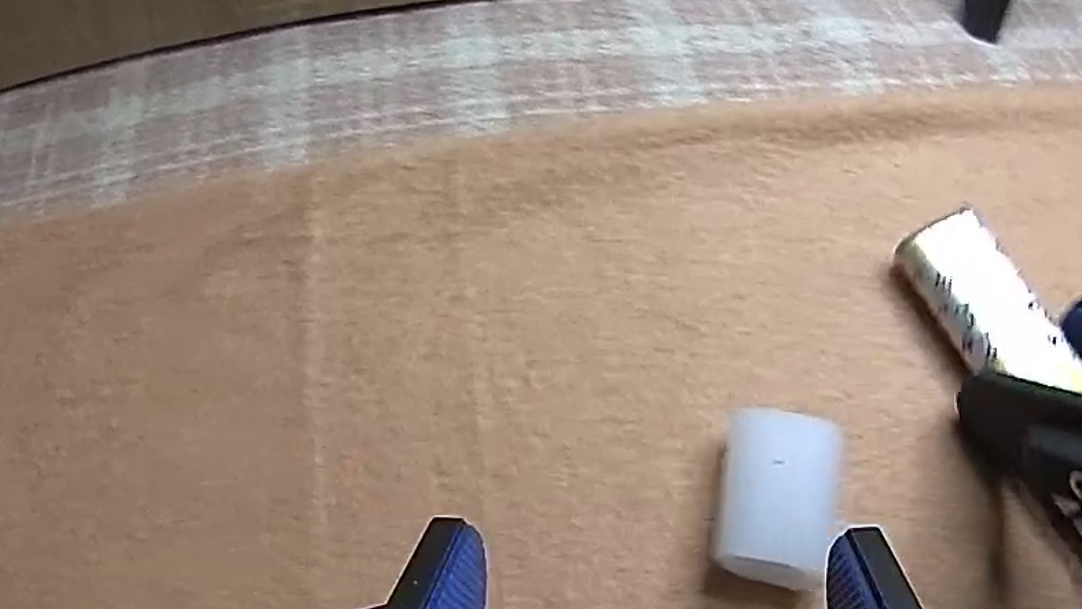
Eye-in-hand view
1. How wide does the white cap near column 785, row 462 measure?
2.1 centimetres
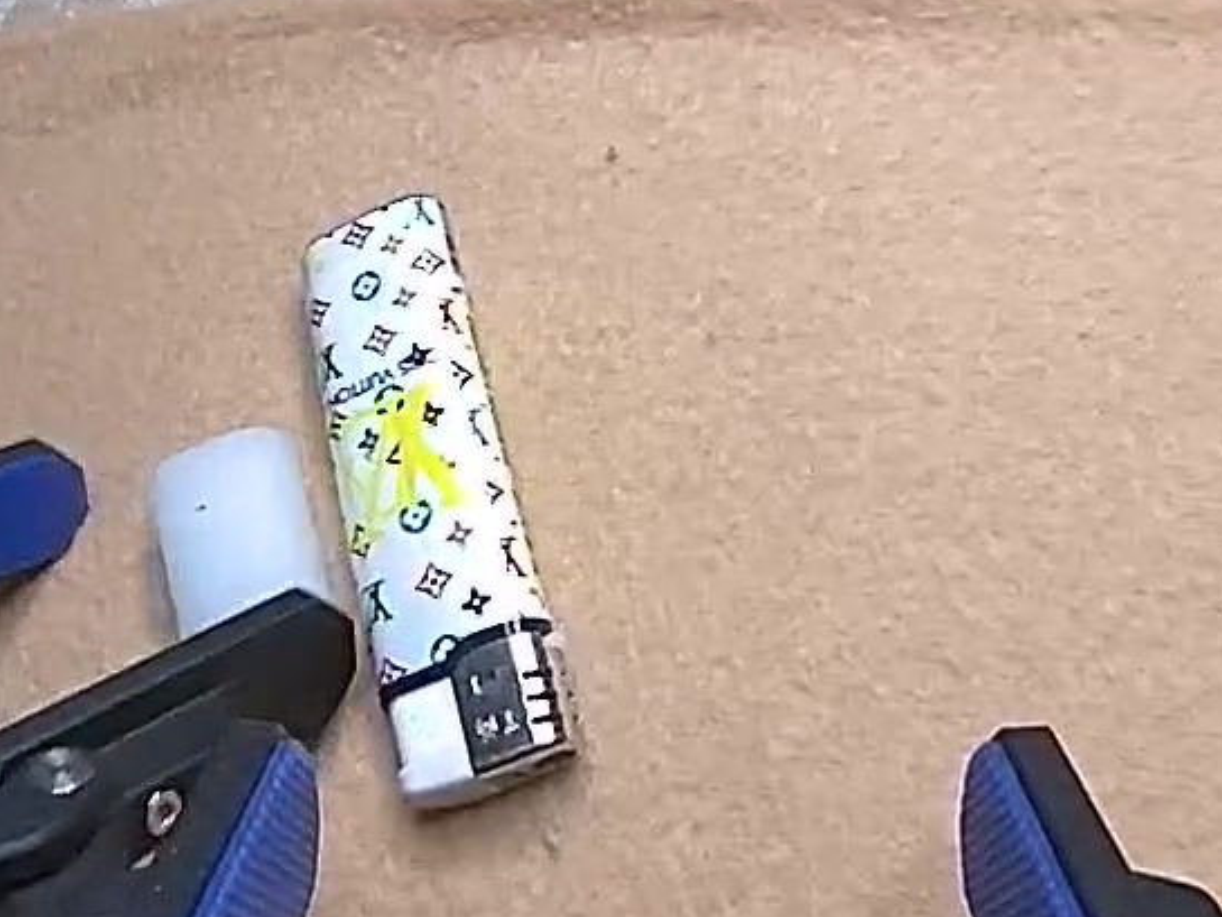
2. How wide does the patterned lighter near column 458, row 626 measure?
2.2 centimetres
